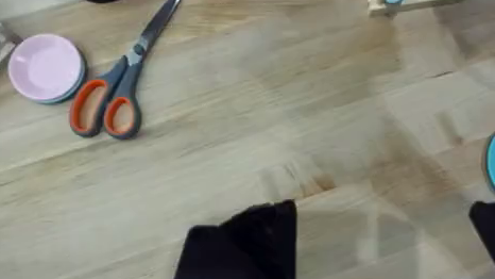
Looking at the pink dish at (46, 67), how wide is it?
roughly 85 mm
